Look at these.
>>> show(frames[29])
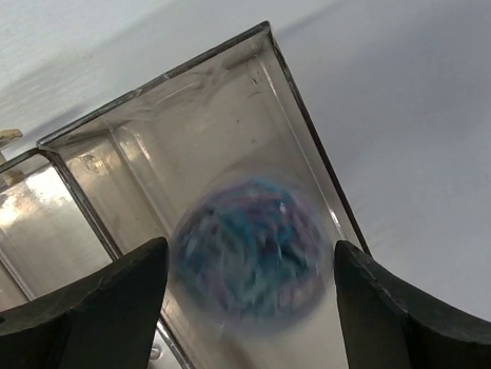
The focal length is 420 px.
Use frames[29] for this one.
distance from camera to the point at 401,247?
20.5 cm
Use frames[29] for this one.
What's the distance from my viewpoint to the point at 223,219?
15.0 cm
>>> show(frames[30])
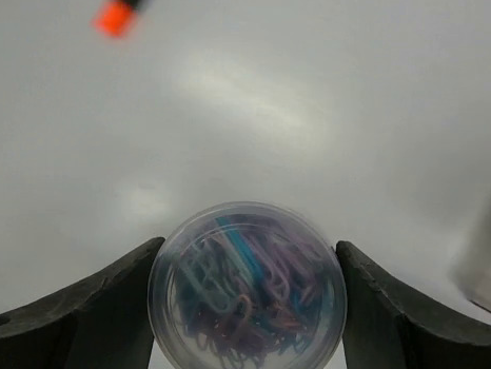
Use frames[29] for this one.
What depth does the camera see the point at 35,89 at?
18.6 cm
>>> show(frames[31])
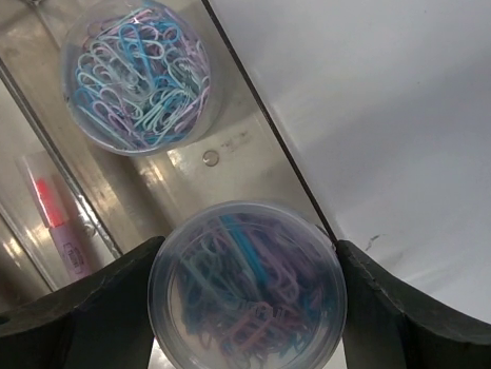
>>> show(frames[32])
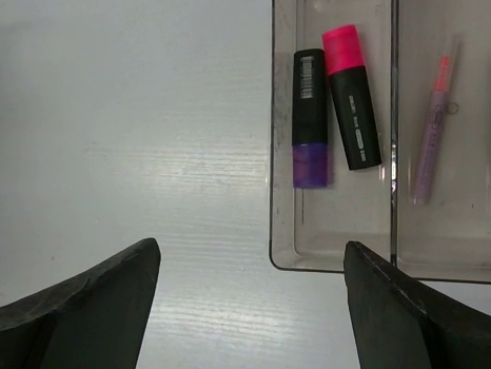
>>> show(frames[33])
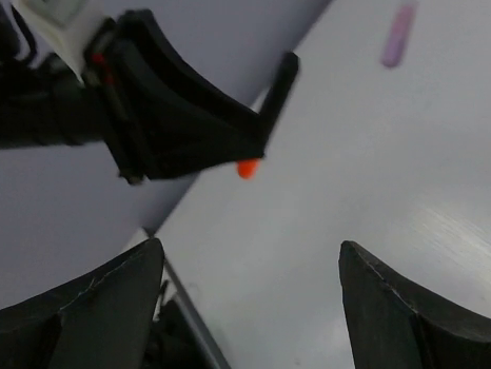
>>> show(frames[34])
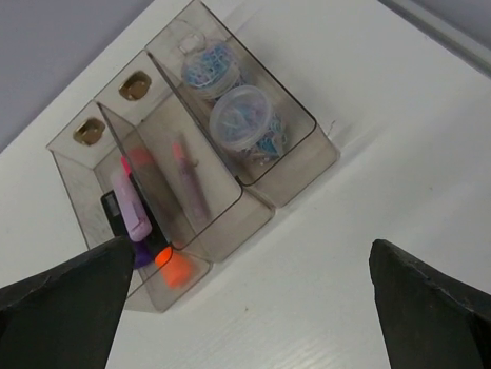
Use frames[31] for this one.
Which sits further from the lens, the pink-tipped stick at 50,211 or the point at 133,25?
the pink-tipped stick at 50,211
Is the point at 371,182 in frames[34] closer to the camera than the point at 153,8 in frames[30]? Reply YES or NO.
YES
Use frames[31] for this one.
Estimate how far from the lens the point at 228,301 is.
12.6 cm
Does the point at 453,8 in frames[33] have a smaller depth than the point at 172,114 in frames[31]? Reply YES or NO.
NO
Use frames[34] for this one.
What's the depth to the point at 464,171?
31.2 cm
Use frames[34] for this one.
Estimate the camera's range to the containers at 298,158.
33.2 cm
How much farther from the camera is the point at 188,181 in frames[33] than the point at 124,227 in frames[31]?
63.2 cm
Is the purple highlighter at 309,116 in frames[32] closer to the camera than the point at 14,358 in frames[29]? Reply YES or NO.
NO
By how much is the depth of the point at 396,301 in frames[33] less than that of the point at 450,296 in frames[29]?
12.5 cm
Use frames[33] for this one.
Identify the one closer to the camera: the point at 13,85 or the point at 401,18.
the point at 13,85
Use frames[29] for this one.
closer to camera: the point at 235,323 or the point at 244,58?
the point at 235,323
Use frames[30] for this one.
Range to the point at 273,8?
40.4 cm
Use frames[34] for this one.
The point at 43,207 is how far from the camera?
54.7 cm
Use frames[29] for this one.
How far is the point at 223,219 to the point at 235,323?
3.9 cm
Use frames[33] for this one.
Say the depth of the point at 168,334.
63.8 cm
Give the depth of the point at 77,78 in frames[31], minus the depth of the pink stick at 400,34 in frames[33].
-42.5 cm
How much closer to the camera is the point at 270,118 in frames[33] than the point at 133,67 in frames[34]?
17.2 cm
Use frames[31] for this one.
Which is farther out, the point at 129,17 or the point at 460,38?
the point at 460,38
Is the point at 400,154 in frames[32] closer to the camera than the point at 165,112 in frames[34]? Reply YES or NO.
YES
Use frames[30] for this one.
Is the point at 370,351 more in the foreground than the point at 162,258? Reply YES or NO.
YES
